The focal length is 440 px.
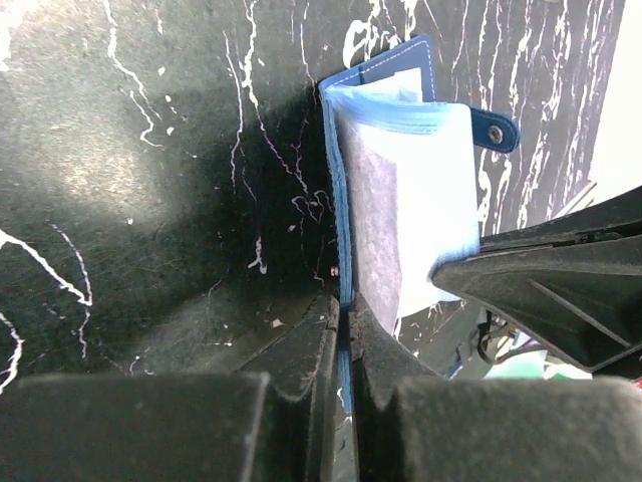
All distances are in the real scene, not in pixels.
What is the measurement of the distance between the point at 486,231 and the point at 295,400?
1.076ft

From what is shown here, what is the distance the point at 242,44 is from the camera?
0.144 metres

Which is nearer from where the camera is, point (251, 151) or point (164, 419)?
point (164, 419)

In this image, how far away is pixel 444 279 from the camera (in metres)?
0.174

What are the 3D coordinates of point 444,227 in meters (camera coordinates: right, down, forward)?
(0.047, -0.005, 0.163)

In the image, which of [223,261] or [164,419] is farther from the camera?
[223,261]

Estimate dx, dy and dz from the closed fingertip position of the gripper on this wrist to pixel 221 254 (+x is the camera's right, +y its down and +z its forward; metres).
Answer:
(-0.043, -0.014, 0.011)

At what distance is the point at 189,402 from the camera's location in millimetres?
34

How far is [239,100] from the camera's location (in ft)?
0.487

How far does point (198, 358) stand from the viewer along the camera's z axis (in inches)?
6.49

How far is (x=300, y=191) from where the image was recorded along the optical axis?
18.1cm

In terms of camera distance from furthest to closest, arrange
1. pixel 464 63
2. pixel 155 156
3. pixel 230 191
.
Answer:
pixel 464 63
pixel 230 191
pixel 155 156

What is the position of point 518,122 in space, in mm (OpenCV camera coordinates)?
(162, -97, 345)

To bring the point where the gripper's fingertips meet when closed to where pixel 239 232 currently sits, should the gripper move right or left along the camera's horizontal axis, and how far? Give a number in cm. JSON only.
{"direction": "left", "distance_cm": 3.8}

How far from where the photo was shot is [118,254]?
0.433ft

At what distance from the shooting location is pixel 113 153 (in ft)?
0.406

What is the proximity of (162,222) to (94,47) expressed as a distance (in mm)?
51

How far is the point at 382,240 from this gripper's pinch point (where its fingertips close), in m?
0.026

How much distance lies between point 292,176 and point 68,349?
96mm

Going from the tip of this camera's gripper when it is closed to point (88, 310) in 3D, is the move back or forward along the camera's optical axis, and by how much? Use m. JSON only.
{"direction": "back", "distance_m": 0.019}

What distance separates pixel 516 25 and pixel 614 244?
8.40 inches

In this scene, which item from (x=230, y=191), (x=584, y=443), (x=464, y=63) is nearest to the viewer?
(x=584, y=443)

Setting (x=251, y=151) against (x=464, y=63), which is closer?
(x=251, y=151)

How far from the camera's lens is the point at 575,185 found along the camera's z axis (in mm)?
565

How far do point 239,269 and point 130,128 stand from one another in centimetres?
6.4

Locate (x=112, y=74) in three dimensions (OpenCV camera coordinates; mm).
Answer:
(-55, -44, 118)

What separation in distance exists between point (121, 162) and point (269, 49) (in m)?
0.064
